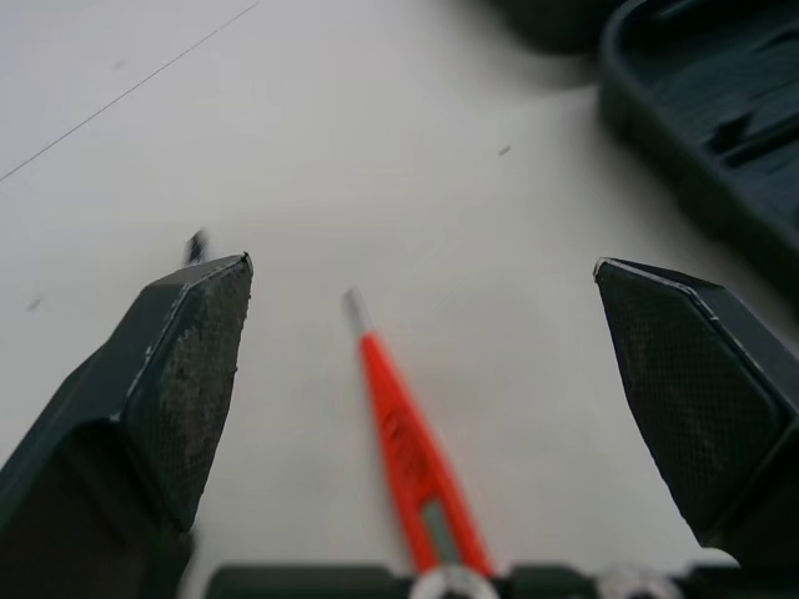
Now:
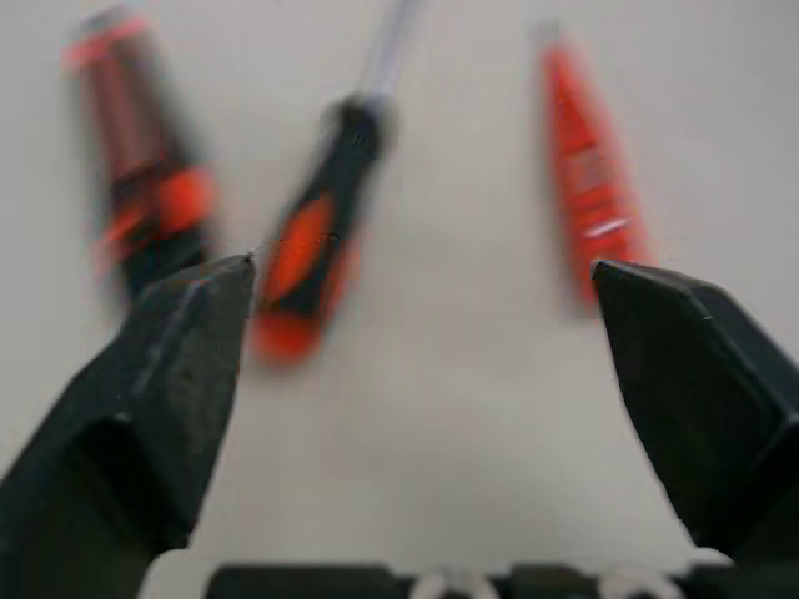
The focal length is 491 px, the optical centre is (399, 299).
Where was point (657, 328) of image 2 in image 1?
on the gripper
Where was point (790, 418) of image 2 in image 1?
on the gripper
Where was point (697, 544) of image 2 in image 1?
on the gripper
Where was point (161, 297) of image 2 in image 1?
on the gripper
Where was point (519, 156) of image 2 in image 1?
[365, 414]
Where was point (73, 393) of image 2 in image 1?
on the gripper
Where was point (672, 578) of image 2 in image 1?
on the gripper
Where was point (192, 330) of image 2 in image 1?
on the gripper
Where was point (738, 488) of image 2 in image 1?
on the gripper
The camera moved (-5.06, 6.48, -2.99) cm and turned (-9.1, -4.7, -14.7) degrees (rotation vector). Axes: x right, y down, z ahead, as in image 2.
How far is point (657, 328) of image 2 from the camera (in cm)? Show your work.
Match in image 1: it moves with the camera, so can't triangulate
Estimated depth ≈ 7.6 cm
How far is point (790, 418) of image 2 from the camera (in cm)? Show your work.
Match in image 1: it moves with the camera, so can't triangulate
Estimated depth ≈ 5.4 cm
